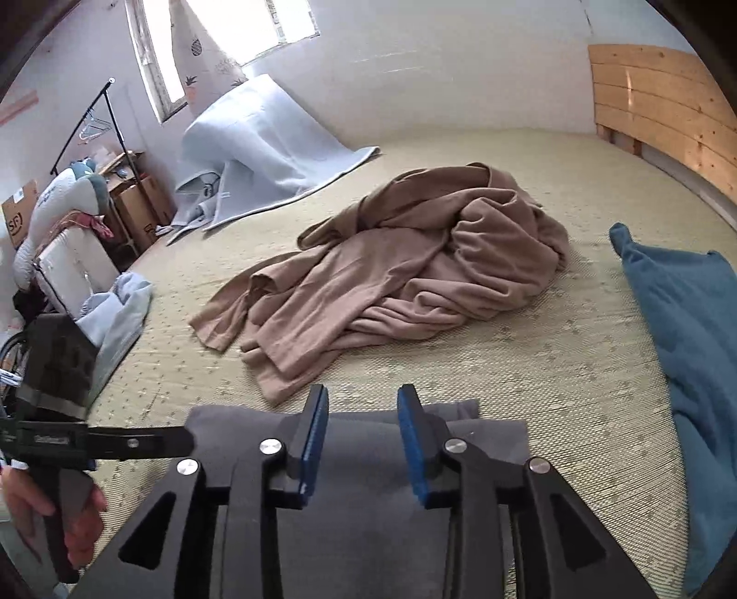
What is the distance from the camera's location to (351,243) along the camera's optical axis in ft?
1.020

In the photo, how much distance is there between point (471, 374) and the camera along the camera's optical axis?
19.6 cm

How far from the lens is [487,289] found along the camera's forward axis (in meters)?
0.209

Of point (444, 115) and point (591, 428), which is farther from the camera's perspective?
point (444, 115)

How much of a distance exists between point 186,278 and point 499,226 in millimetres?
550

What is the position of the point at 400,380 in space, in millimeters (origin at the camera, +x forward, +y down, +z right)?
(210, 46, 27)

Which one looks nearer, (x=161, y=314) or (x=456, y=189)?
(x=456, y=189)

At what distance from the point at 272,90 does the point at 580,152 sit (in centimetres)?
103.4

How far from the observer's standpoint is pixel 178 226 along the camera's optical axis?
88.9cm

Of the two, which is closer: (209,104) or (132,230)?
(209,104)

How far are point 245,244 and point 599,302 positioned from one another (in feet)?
1.831

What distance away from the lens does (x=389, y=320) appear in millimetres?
229

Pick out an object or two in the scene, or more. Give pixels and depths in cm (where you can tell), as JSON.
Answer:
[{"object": "blue garment", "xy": [691, 332]}, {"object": "pale blue blanket", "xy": [258, 143], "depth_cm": 66.6}, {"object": "wooden headboard", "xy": [659, 106]}]

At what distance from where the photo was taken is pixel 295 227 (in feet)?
1.588

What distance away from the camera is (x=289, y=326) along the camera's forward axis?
0.860 ft

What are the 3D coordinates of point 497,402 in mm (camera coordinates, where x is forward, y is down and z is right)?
(174, 57, 92)

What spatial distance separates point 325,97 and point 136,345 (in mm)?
1098

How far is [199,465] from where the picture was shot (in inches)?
2.55
